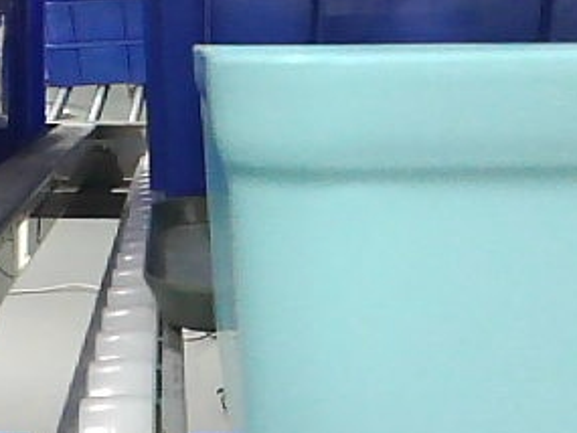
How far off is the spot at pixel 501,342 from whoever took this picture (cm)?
17.5
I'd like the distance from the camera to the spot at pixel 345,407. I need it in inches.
7.6
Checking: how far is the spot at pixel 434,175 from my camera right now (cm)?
16.1
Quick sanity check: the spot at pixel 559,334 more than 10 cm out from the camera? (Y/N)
Y.
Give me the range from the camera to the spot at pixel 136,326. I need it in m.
0.442
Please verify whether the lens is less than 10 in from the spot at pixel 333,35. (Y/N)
N.
